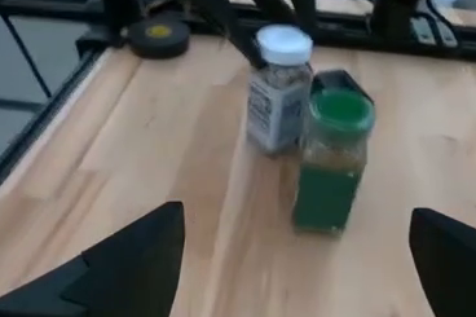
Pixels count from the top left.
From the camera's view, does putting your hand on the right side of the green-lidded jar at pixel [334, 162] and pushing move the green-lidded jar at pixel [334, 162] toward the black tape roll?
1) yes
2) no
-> 1) yes
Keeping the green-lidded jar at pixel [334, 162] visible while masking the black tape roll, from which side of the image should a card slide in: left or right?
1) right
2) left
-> 2) left
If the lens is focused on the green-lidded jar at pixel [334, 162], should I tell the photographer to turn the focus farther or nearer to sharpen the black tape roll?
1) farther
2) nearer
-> 1) farther
